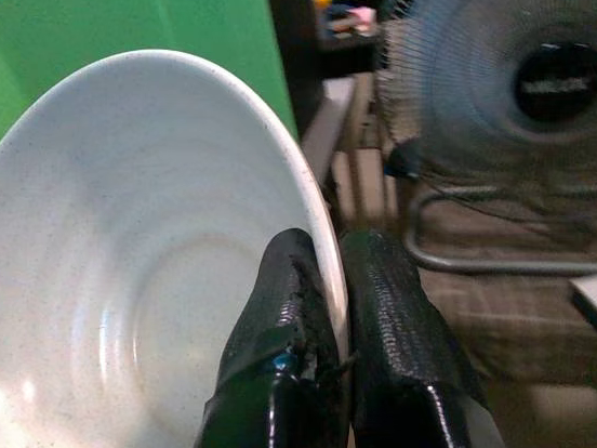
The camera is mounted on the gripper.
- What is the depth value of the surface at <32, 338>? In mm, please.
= 154
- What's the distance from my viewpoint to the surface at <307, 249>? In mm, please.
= 79
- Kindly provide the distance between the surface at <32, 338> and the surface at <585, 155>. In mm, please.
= 624
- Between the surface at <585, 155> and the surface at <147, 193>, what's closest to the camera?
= surface at <147, 193>
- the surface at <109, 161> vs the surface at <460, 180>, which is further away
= surface at <460, 180>
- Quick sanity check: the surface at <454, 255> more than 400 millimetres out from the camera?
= yep
